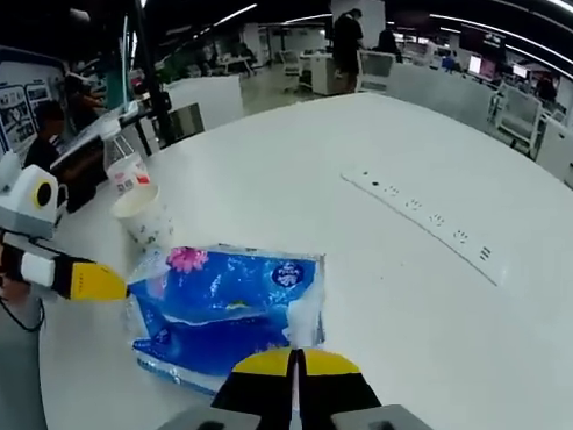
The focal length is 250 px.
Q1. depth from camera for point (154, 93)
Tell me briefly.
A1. Relative to the camera, point (154, 93) sits at a depth of 585 millimeters.

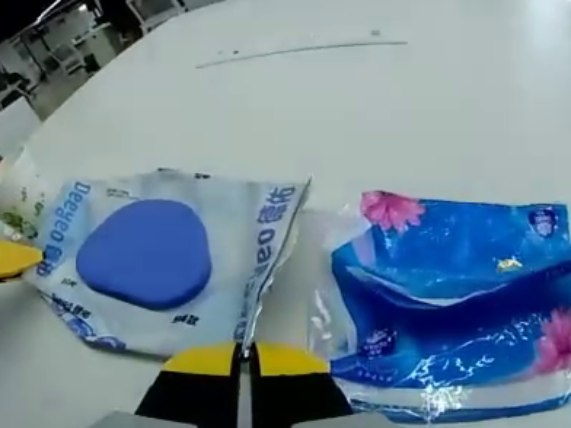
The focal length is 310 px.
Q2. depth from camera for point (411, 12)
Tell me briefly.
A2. Relative to the camera, point (411, 12) sits at a depth of 382 millimeters.

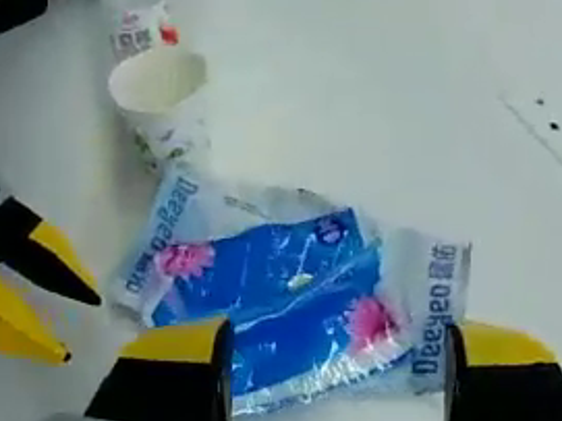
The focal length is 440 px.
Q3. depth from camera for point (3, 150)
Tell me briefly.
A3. Relative to the camera, point (3, 150) sits at a depth of 357 millimeters.

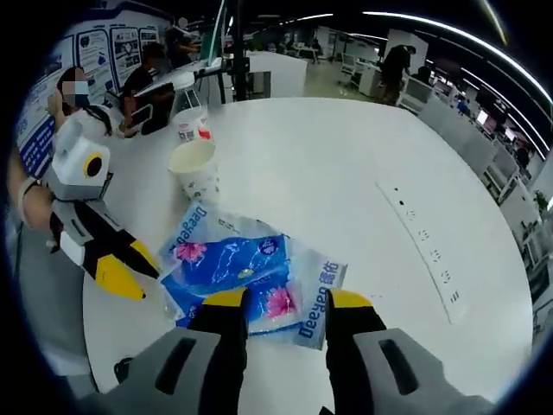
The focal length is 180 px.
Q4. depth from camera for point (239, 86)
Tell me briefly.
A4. Relative to the camera, point (239, 86) sits at a depth of 548 millimeters.

